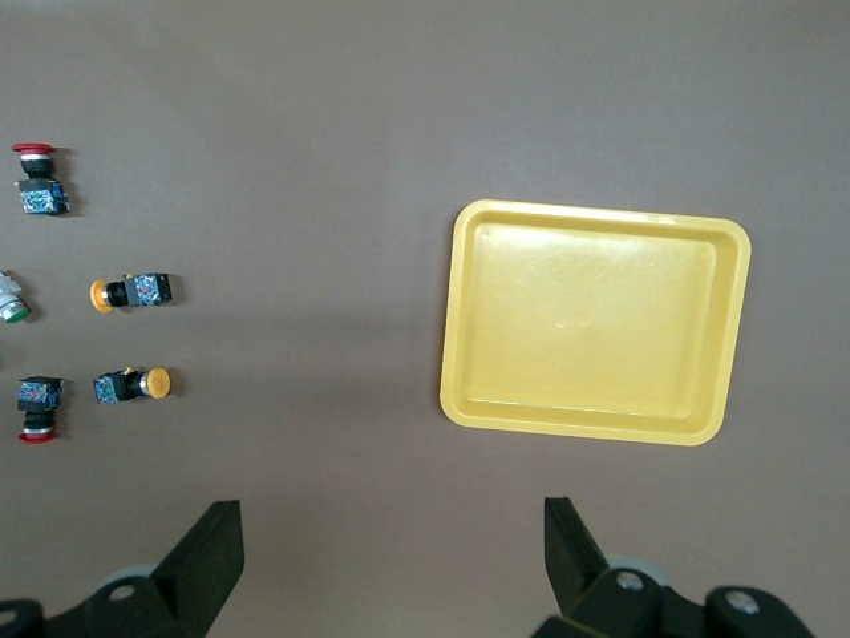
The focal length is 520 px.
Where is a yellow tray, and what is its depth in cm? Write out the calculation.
Location: (591, 322)
Edges: (448, 310), (735, 334)
Apparent size = √((735 - 448)² + (334 - 310)²) = 288 px
Real size ≈ 32.9 cm
Depth = focal length · real size / apparent size = 520 · 32.9 / 288 = 59.4 cm
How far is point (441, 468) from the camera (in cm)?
64.6
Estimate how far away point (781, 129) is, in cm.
57.3
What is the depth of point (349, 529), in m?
0.662
